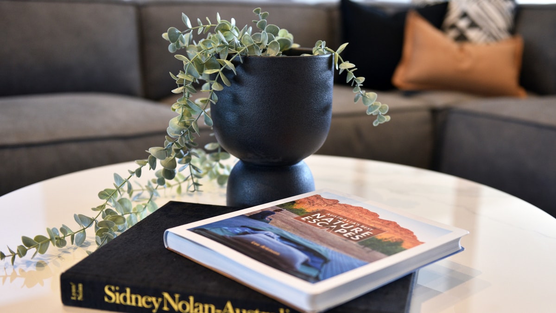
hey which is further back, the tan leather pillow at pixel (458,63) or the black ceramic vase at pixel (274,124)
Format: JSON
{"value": "tan leather pillow"}
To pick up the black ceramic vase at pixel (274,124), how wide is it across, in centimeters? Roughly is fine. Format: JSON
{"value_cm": 15}
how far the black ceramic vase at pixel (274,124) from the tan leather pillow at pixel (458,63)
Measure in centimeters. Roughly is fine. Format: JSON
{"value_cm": 160}
